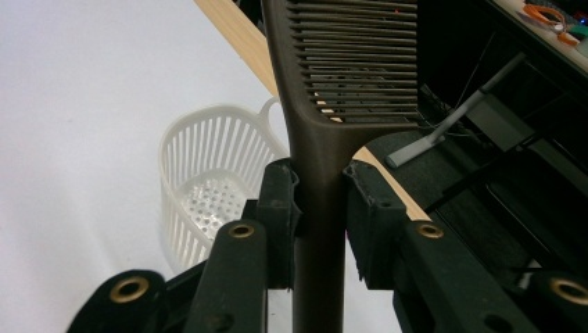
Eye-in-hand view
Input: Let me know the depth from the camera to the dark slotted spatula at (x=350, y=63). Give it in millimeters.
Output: Around 79 mm.
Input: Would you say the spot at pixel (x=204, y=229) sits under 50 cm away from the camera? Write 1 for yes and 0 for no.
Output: 1
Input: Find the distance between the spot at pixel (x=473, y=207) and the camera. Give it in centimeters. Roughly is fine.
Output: Close to 137 cm.
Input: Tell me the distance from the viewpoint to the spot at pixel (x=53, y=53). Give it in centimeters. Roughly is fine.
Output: It's about 32 cm away.
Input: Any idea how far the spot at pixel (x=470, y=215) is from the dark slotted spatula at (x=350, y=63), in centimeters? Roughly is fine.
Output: It comes to 149 cm.
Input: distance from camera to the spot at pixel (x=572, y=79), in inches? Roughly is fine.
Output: Approximately 28 in.
